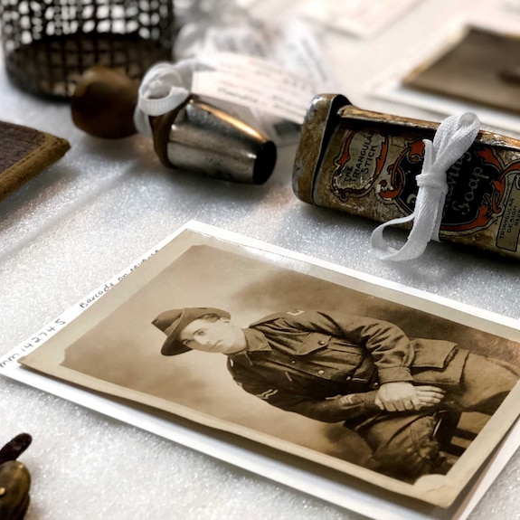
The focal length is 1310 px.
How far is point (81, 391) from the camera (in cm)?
36.7
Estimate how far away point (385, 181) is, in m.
0.419
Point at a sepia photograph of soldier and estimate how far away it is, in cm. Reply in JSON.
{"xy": [307, 365], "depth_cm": 37.3}
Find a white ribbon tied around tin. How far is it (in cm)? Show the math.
Pixel: (430, 188)
Endpoints: (394, 259), (468, 112)
Size in the image = √((468 - 394)² + (259 - 112)²) = 165 px
True size ≈ 5.1 cm
Distance = focal length · true size / size in the image = 1310 · 5.1 / 165 = 40.5 cm
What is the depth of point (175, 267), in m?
0.411
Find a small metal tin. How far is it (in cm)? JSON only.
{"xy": [477, 184], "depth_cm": 40.7}
